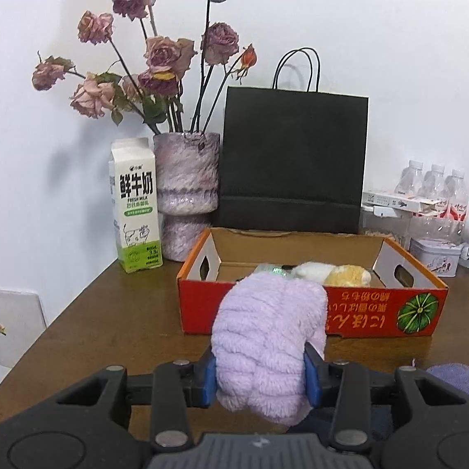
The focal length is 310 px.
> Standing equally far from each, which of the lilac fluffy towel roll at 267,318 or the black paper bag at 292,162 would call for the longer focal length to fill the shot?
the lilac fluffy towel roll
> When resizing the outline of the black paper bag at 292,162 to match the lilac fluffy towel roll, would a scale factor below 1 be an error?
no
